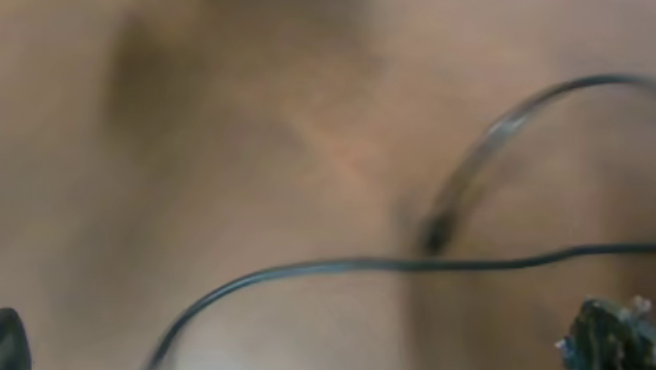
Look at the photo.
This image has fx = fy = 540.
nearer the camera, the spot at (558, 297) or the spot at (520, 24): the spot at (558, 297)
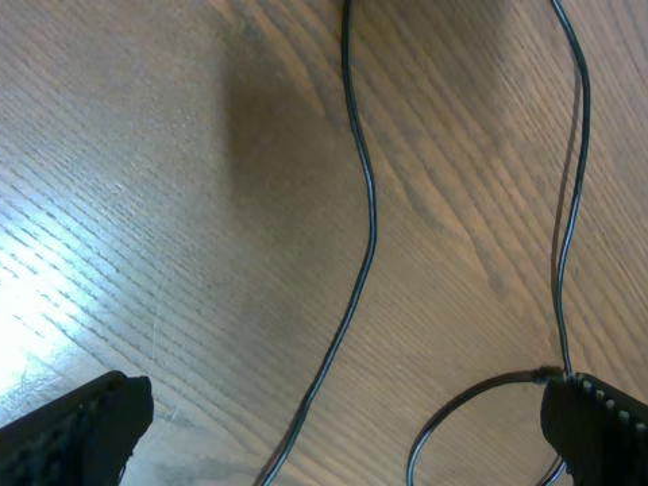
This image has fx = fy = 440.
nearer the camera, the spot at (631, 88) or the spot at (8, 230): the spot at (8, 230)
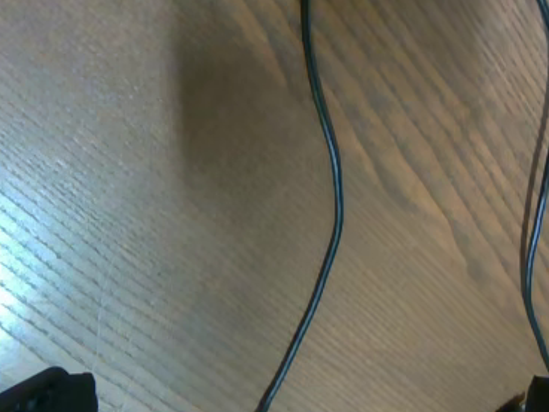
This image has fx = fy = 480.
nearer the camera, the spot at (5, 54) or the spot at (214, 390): the spot at (5, 54)
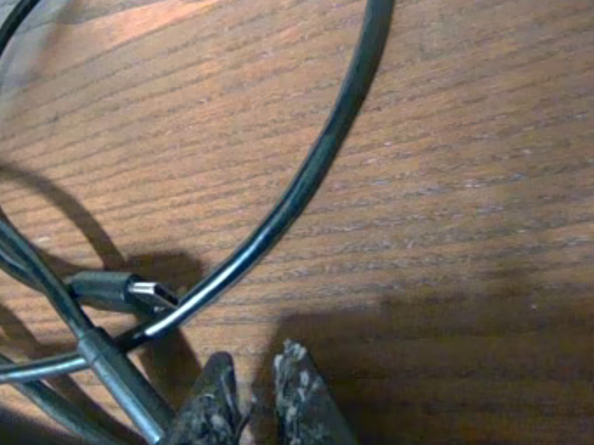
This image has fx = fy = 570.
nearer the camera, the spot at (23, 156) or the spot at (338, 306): the spot at (338, 306)
